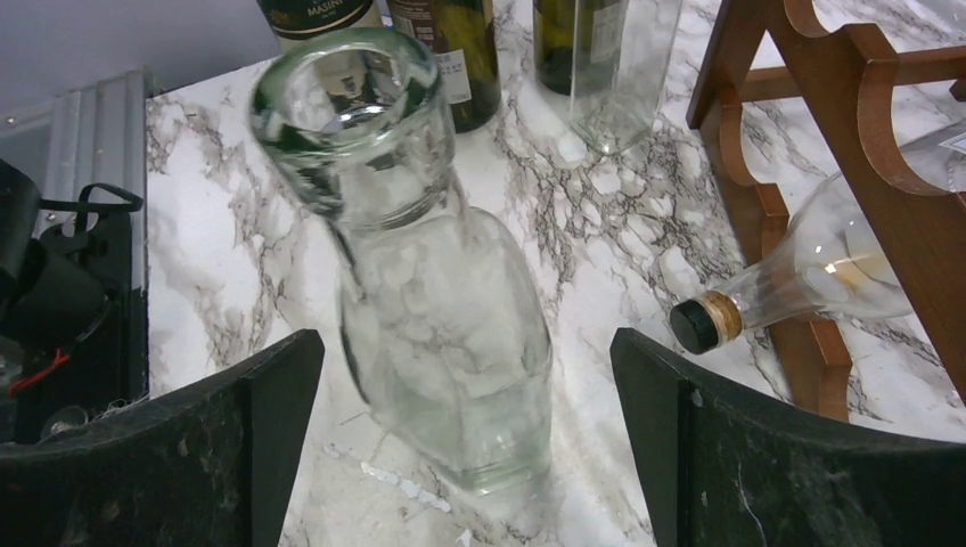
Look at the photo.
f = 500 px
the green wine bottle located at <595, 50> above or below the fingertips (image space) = above
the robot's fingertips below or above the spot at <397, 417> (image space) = above
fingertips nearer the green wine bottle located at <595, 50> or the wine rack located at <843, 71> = wine rack
